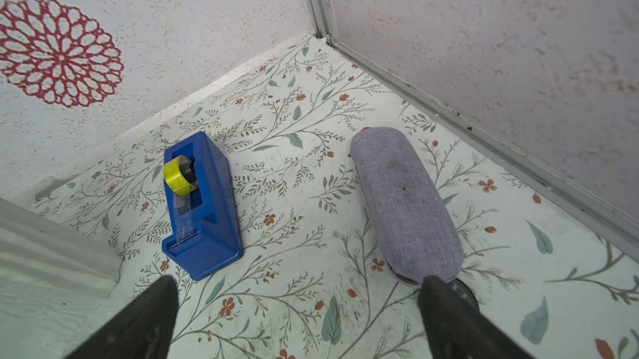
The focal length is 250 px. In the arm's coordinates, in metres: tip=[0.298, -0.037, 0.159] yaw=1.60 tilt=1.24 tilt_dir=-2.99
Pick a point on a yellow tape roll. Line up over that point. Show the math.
Yellow tape roll: at (179, 185)
Spot straight below the gripper: (366, 348)
Error right in the image: about -0.172 m
Error up in the image: about 0.135 m
Image right, in the arm's axes = (cos(yaw), sin(yaw)) = (cos(1.60), sin(1.60)) = (-0.029, 1.000)
Image up, in the arm's axes = (-sin(yaw), cos(yaw)) = (-1.000, -0.029)
Move = error right * image right + error up * image up = -0.172 * (-0.029, 1.000) + 0.135 * (-1.000, -0.029) = (-0.130, -0.176) m
Target = tip + move = (0.298, -0.037) + (-0.130, -0.176) = (0.168, -0.213) m
Distance to move = sqrt((-0.130)^2 + (-0.176)^2) = 0.219 m
Lined up to begin with (within 0.02 m)? 0.219 >= 0.02, so no
